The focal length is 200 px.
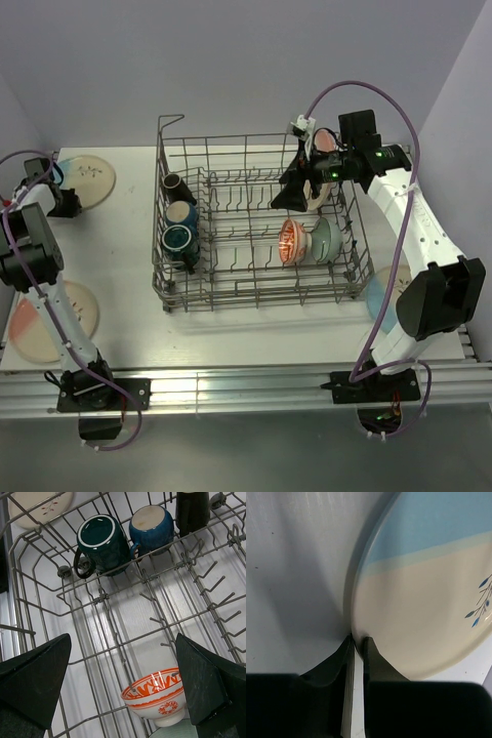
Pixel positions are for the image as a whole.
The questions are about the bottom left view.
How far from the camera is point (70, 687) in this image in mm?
430

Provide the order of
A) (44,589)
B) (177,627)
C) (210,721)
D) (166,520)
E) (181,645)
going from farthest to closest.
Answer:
(44,589) → (177,627) → (166,520) → (181,645) → (210,721)

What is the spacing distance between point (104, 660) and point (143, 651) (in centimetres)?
8.5

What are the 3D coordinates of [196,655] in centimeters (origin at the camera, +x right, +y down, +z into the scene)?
(3.7, 2.1, 10.0)

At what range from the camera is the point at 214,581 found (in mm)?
406

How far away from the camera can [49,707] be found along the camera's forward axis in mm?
112

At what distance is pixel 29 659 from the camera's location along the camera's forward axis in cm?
9.6

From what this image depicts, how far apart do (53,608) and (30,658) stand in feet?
1.365

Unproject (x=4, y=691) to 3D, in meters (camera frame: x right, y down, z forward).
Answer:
(-0.043, 0.028, 0.074)

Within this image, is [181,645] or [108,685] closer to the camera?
[181,645]

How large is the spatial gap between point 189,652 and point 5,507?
2.453 feet

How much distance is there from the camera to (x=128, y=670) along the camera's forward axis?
0.404m

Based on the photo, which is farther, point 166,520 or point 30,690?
point 166,520

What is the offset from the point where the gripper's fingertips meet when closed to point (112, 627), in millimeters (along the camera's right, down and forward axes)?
(-23, 10, 278)

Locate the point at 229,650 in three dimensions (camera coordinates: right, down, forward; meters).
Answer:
(0.194, 0.064, 0.358)

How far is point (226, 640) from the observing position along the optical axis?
0.367 m

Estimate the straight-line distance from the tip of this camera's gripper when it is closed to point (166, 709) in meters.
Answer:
0.165

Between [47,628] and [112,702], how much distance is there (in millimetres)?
227

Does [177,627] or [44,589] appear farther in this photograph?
[44,589]

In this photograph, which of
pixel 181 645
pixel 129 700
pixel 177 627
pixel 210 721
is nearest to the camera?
pixel 210 721

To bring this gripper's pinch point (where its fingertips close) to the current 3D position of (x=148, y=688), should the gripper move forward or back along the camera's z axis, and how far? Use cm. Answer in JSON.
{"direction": "forward", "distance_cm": 19.2}

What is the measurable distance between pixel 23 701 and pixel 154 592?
0.375 m

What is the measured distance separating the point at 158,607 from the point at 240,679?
36.1 cm

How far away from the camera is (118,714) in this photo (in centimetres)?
38.6

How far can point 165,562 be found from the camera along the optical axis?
43.6 centimetres

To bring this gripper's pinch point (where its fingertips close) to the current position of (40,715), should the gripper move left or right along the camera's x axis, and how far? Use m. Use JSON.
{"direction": "left", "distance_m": 0.041}

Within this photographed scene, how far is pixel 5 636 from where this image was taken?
1.661 ft
